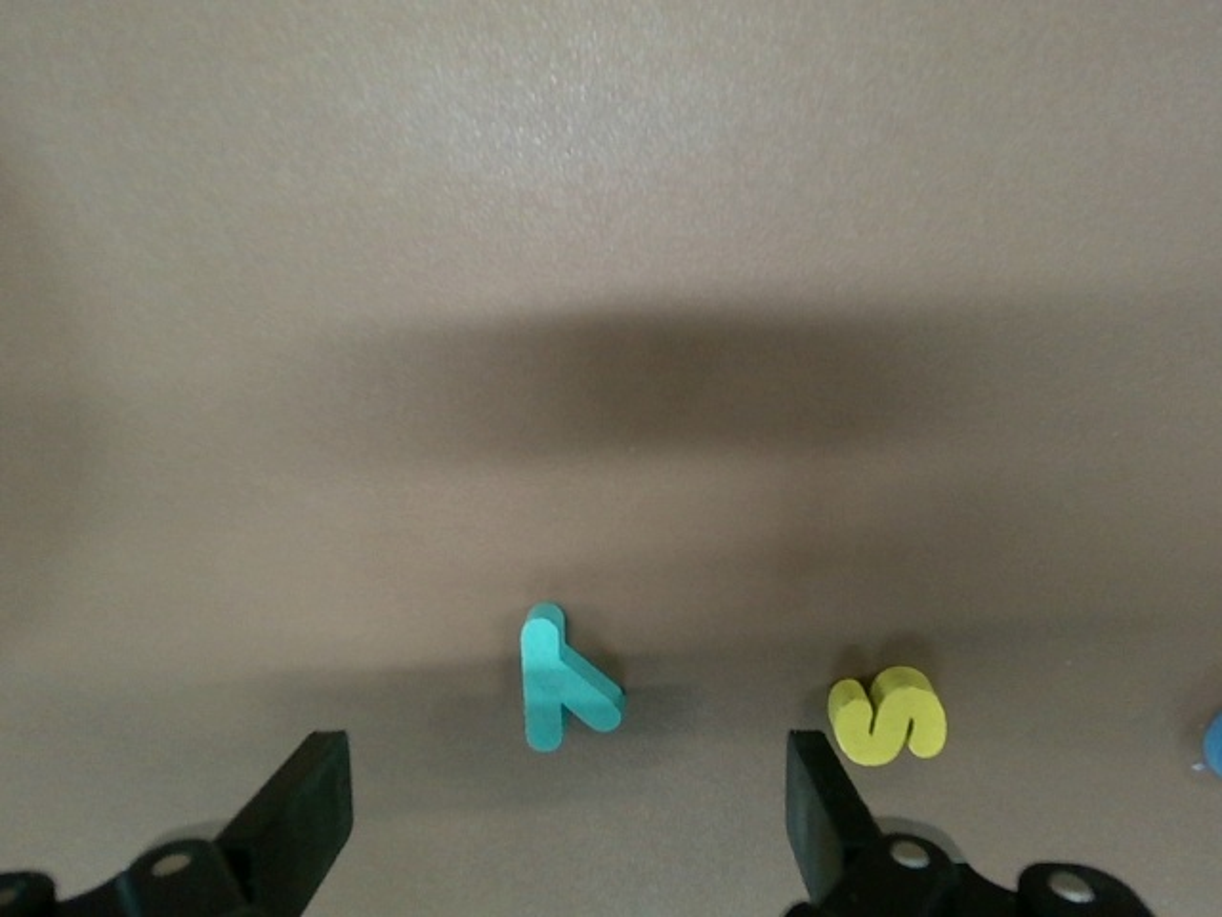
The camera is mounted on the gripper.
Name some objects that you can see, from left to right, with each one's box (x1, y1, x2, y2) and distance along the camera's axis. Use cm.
blue object: [521, 604, 624, 753]; 16.6 cm
yellow letter: [829, 667, 947, 766]; 16.3 cm

